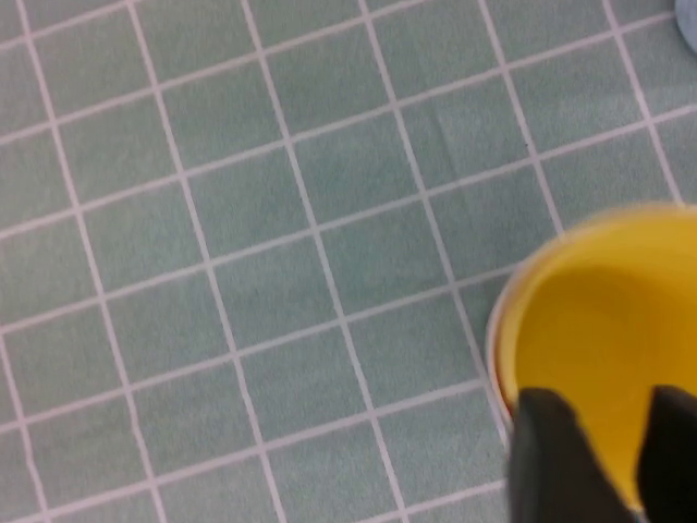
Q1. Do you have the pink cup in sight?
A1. no

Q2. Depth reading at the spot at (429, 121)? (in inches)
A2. 11.5 inches

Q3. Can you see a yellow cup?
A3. yes

